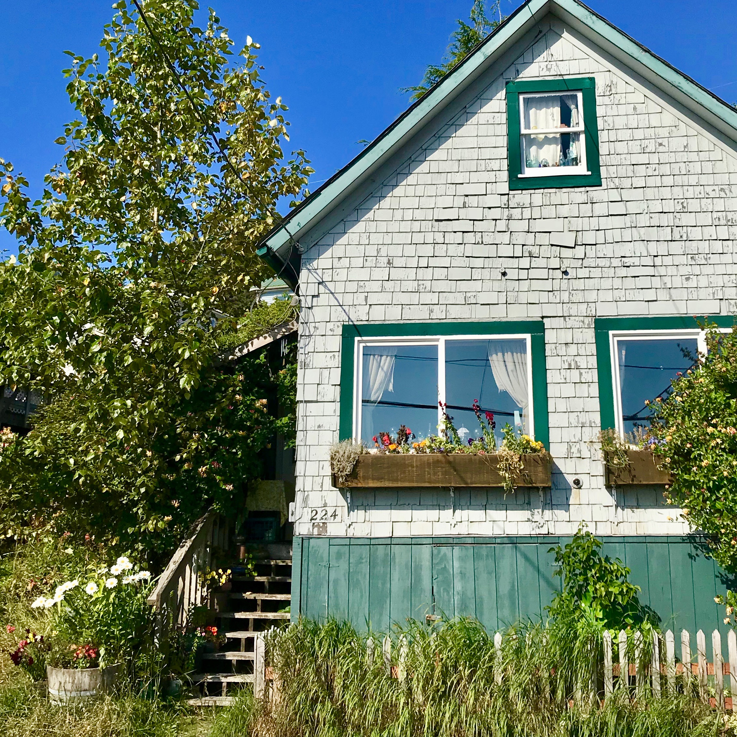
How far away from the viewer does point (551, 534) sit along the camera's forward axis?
7770 mm

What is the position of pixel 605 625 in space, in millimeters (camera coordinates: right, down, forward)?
(2378, 2574, 7152)

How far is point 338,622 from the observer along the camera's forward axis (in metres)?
7.70

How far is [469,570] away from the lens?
7746mm

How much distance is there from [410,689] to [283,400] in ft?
15.3

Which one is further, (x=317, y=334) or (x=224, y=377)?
(x=224, y=377)

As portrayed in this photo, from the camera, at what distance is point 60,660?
690 centimetres

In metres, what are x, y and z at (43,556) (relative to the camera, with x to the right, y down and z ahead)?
(-4.59, 2.65, 10.07)

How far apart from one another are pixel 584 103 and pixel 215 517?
709 centimetres

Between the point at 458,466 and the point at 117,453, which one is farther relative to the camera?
the point at 117,453

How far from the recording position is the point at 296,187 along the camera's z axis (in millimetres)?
12883

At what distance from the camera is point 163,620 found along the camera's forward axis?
7.51m

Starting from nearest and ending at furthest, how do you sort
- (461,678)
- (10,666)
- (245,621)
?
(461,678), (10,666), (245,621)

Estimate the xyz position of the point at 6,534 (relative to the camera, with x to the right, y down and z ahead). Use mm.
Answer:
(-5292, 2423, 10414)

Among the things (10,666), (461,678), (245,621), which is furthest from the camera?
(245,621)

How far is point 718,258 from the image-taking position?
27.3ft

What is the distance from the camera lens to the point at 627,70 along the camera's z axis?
29.1 feet

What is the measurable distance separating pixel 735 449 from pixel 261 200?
28.4 ft

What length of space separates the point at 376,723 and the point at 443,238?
5.31m

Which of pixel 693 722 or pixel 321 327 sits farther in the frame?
pixel 321 327

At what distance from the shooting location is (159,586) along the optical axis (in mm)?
7684

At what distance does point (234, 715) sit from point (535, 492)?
12.4ft

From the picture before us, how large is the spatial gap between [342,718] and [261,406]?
15.1ft
